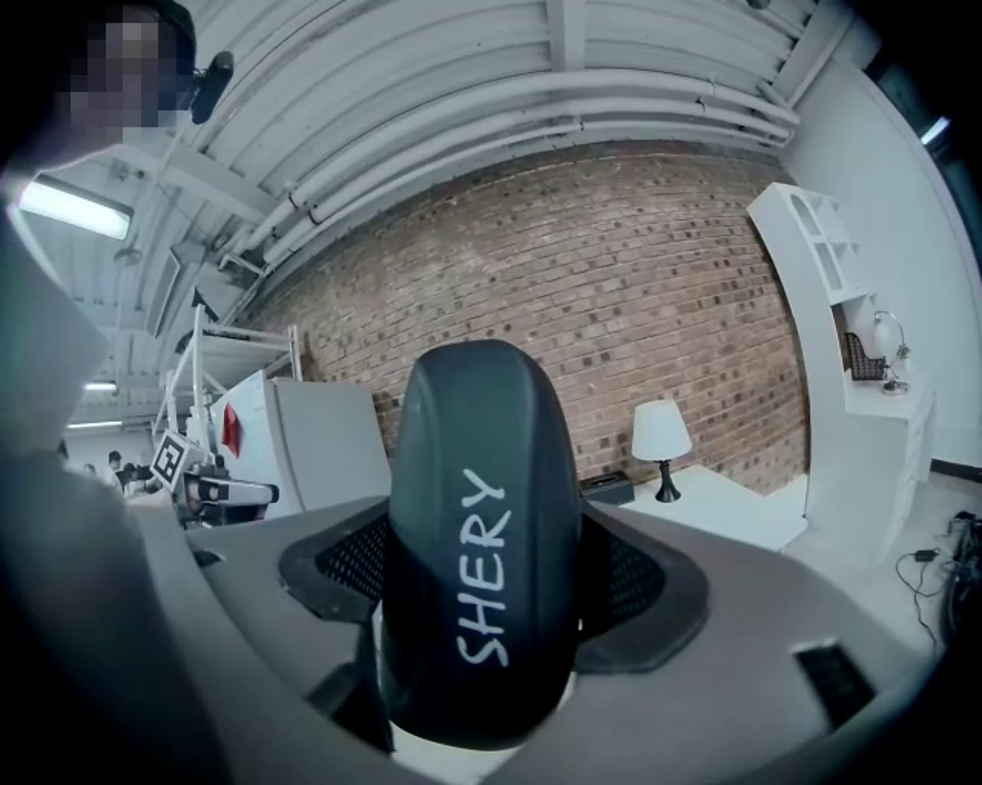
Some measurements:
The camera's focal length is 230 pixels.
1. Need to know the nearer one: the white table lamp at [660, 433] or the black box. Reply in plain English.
The white table lamp, I think.
